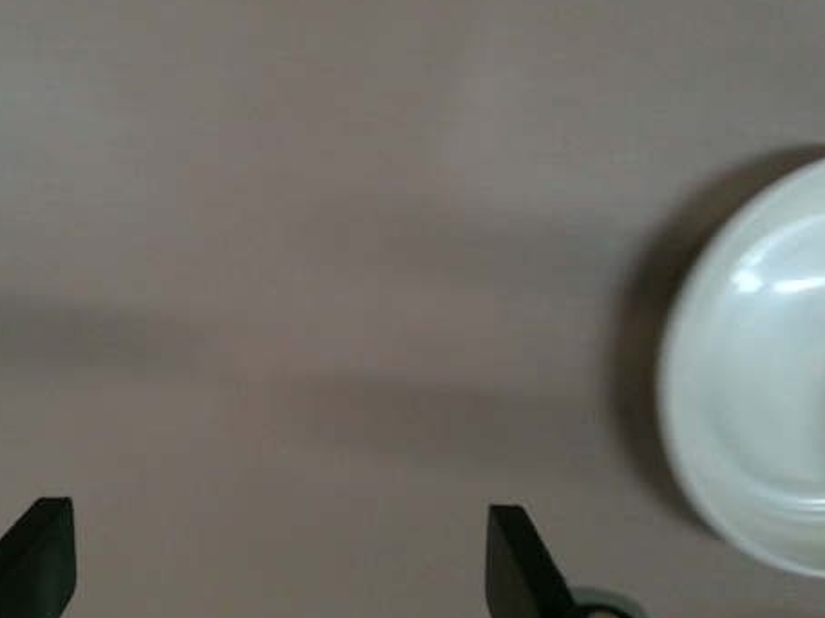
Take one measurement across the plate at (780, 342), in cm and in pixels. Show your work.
Physical size ≈ 17.4 cm
Edge pixels: (777, 183), (777, 564)
Size in the image = 564 − 183 = 381 px
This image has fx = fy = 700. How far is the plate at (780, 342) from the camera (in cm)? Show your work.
Distance from the camera = focal length × physical size / size in the image = 700 × 17.4 / 381 = 32.0 cm
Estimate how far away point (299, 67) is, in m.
0.297
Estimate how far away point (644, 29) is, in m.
0.304
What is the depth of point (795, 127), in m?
0.313
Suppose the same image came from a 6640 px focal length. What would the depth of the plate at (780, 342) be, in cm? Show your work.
Distance from the camera = focal length × physical size / size in the image = 6640 × 17.4 / 381 = 303.2 cm
